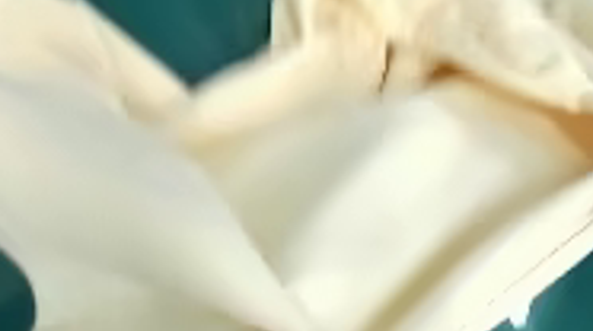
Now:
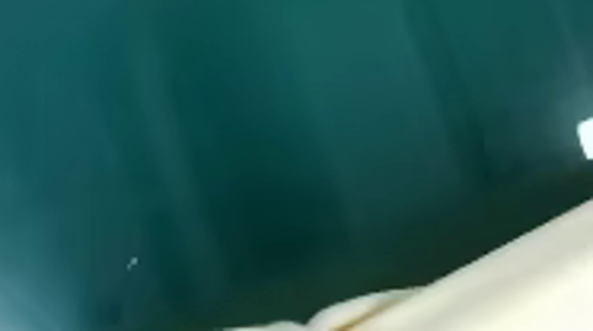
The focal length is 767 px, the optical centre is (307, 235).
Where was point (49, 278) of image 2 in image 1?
out of view
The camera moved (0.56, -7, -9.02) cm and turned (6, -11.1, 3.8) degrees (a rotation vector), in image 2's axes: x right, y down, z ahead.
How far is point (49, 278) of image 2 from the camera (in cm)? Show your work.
Match in image 1: out of view, so can't triangulate
Depth by eye: about 42.3 cm
